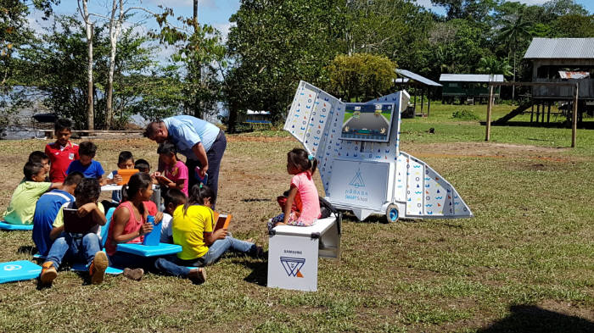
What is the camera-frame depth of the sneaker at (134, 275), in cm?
548.0
